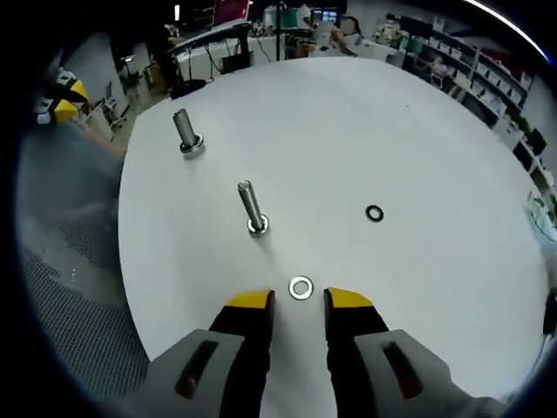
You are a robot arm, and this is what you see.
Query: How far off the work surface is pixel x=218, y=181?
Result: Roughly 0.0 cm.
